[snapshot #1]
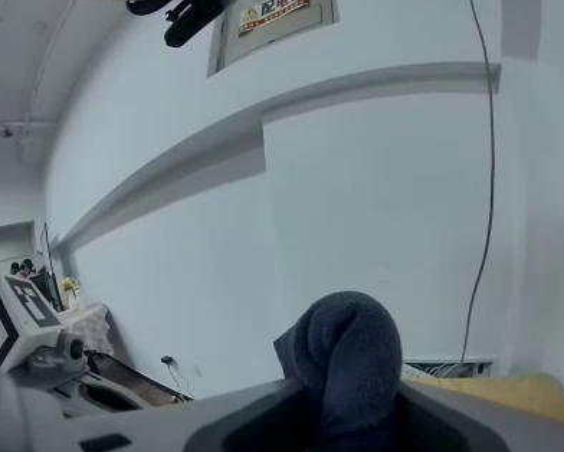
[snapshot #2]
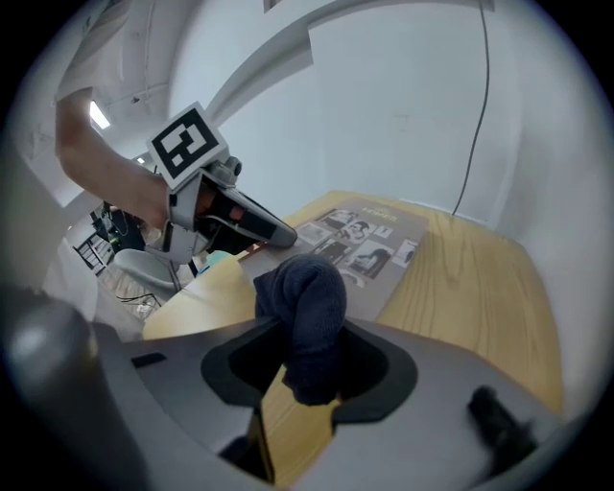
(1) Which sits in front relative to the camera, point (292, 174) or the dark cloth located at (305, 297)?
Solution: the dark cloth located at (305, 297)
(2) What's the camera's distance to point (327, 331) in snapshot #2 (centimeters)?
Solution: approximately 7.9 cm
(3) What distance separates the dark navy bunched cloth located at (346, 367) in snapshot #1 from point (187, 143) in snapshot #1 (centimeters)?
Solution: approximately 92.9 cm
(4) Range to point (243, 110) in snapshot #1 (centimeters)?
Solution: approximately 66.5 cm
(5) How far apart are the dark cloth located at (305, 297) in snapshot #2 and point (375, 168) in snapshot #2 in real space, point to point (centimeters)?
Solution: approximately 56.9 cm
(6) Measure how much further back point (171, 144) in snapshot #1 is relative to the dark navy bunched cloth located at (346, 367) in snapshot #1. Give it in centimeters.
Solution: approximately 76.9 cm
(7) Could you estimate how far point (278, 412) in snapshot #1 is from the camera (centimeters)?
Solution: approximately 6.6 cm
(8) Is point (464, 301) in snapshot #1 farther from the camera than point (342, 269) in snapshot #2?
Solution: yes
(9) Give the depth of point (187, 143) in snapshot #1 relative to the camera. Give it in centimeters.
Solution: approximately 83.4 cm
